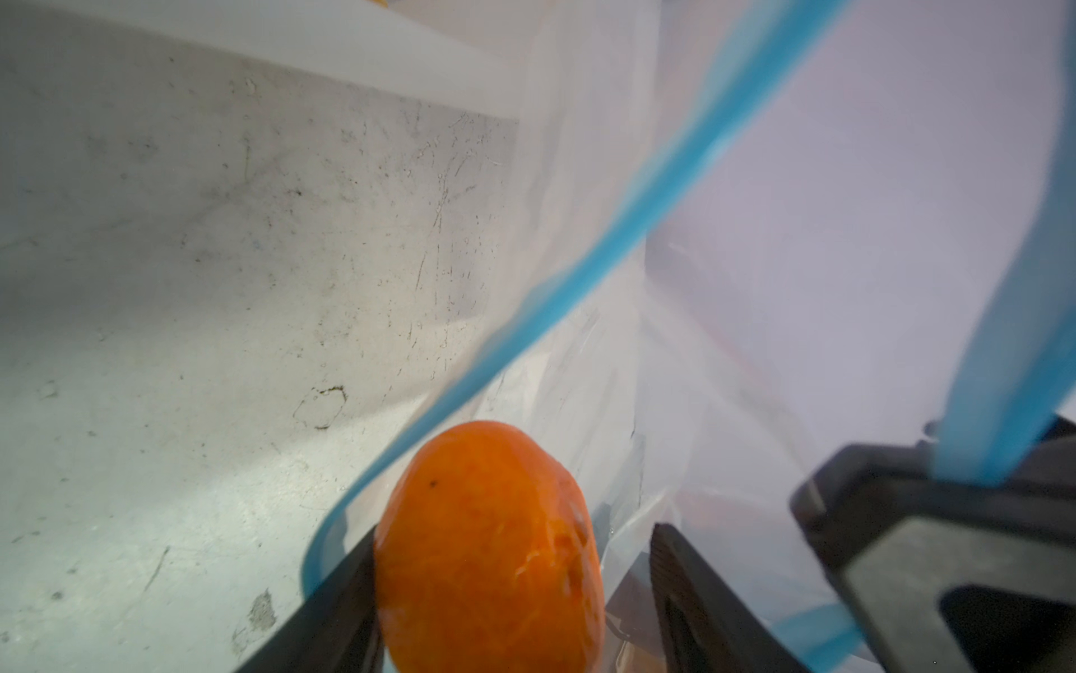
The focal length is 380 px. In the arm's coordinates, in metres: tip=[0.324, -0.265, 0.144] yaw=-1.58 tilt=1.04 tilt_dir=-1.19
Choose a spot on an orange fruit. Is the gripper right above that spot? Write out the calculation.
Orange fruit: pixel (489, 547)
Going straight down, the gripper lands at: (525, 550)
Offset right in the picture ≈ -0.017 m
Offset up in the picture ≈ 0.012 m
Picture right, in the arm's axes = (cos(yaw), sin(yaw)) = (cos(-1.58), sin(-1.58)) = (-0.009, -1.000)
Picture up, in the arm's axes = (-sin(yaw), cos(yaw)) = (1.000, -0.009)
Move = offset right × picture right + offset up × picture up = -0.017 × (-0.009, -1.000) + 0.012 × (1.000, -0.009) = (0.012, 0.017) m
Target = tip + move = (0.324, -0.265) + (0.012, 0.017) = (0.336, -0.248) m
Distance to move = √(0.012² + 0.017²) = 0.021 m
Lined up (within 0.02 m)? 0.021 ≥ 0.02, so no
